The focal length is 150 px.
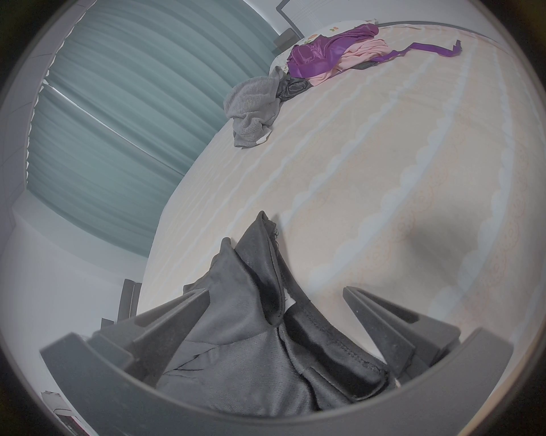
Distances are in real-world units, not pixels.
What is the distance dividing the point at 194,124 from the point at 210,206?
51.28 inches

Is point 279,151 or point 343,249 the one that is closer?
point 343,249

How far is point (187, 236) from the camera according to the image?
0.361 meters

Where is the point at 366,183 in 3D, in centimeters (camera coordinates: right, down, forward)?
(8.6, -3.2, 12.0)

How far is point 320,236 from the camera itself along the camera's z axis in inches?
5.14

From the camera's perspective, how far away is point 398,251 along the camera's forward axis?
8.3 centimetres

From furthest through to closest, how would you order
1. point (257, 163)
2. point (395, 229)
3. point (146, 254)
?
1. point (146, 254)
2. point (257, 163)
3. point (395, 229)

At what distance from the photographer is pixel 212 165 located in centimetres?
50.8

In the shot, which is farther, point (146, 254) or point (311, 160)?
point (146, 254)

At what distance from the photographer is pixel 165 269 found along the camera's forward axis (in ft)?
1.308

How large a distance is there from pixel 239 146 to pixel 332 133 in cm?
25.0

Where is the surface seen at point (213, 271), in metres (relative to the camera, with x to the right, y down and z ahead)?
(-0.083, 0.076, 0.192)

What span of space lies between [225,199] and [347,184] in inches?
9.09

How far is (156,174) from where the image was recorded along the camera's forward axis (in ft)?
4.219

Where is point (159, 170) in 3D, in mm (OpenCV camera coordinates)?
(-1196, -493, 1271)

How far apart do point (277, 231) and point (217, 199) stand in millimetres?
207

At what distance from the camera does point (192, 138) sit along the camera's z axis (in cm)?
120.3

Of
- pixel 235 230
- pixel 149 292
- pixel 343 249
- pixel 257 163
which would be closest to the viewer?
pixel 343 249

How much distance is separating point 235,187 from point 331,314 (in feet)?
0.845

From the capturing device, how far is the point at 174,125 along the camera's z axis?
3.500ft

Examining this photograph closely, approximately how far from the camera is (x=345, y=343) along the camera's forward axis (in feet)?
0.249

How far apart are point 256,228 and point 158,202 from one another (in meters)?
1.915

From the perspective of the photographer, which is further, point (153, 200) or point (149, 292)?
point (153, 200)
